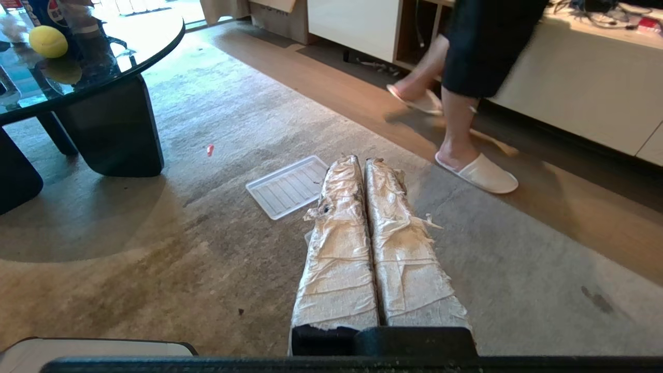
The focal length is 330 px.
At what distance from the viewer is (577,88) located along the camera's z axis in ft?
3.490

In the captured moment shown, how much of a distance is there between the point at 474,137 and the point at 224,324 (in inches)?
43.65

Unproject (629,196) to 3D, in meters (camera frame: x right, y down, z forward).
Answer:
(0.982, 0.026, 1.081)

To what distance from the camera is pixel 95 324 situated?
2.452 ft

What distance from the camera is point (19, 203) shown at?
1.013 metres

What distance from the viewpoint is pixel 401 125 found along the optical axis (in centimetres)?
137.4

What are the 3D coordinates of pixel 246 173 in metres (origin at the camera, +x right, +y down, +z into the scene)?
(-0.289, -0.052, 1.130)

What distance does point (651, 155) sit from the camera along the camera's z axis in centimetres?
102.2

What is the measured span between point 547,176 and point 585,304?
1.617 feet

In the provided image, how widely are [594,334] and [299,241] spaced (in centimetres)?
73.0

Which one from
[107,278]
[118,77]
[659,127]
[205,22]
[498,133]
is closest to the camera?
[118,77]

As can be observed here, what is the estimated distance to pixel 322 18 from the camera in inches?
68.71

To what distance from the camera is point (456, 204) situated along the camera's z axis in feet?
3.395

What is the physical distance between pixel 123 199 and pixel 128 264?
10.52 inches

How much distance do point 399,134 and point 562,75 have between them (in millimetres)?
568

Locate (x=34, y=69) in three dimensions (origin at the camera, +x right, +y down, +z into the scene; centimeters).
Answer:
(-64.3, -25.9, 71.3)

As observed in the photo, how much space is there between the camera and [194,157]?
3.913 ft

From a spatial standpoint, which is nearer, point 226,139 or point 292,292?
point 292,292

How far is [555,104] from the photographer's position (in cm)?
113.4

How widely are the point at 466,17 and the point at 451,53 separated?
102mm

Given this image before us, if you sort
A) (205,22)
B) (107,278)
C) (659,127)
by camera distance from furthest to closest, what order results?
(205,22), (659,127), (107,278)

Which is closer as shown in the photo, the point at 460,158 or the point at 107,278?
the point at 107,278

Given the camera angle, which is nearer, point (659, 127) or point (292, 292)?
point (292, 292)
